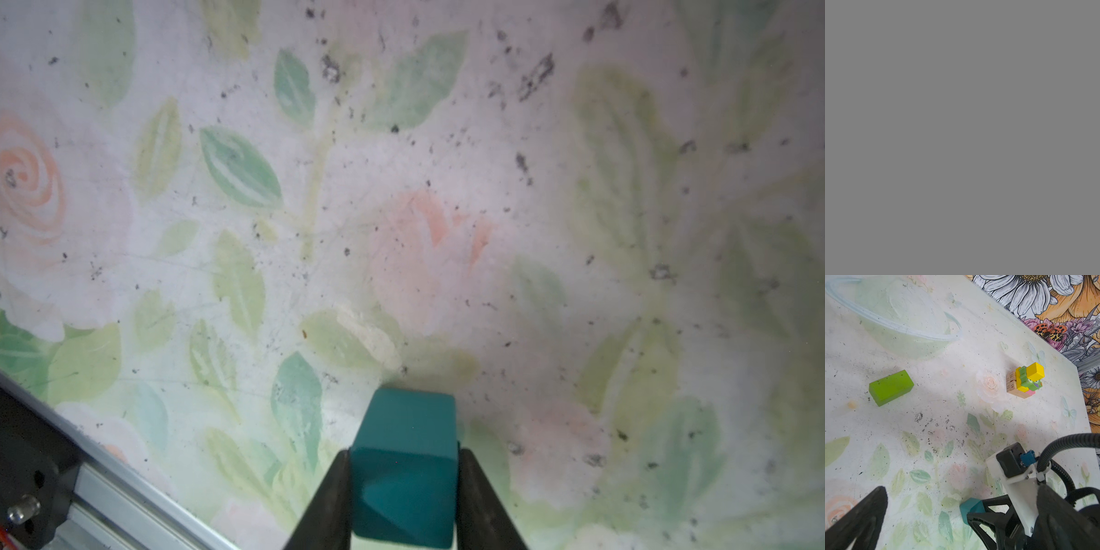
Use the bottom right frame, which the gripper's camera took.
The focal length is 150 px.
### How far in front of the tool tip does the lime green wooden block at (891, 387) sit along the approach axis, ignoring sideways offset? Answer in metres.
0.171 m.

### Sideways, where's the lime green wooden block at (891, 387) compared to the fingertips? Answer in metres.
Left by 0.111 m.

